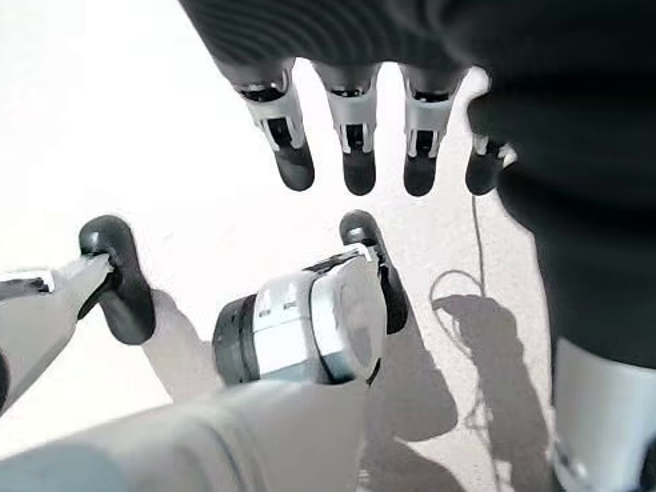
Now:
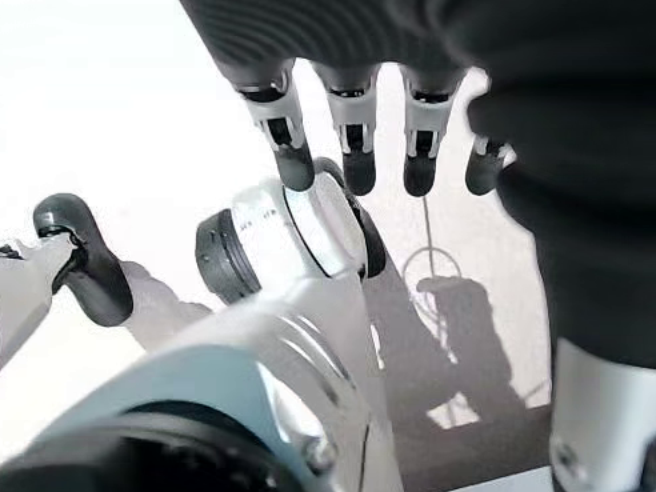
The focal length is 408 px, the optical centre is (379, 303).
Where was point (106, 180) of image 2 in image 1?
[151, 209]
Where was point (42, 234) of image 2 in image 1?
[85, 251]
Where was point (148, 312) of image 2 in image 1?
[166, 337]
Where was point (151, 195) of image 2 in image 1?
[190, 227]
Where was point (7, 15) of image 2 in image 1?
[86, 48]
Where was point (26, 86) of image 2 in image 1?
[93, 114]
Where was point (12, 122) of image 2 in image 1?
[75, 145]
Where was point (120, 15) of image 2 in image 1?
[189, 60]
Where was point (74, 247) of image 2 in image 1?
[110, 270]
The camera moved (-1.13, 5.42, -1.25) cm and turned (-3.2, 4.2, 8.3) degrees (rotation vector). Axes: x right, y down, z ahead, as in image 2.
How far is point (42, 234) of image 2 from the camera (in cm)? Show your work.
Match in image 1: (85, 251)
Lens distortion: too large to triangulate
Depth by eye ≈ 55.7 cm
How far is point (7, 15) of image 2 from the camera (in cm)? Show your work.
Match in image 1: (86, 48)
Lens distortion: too large to triangulate
Depth by eye ≈ 52.8 cm
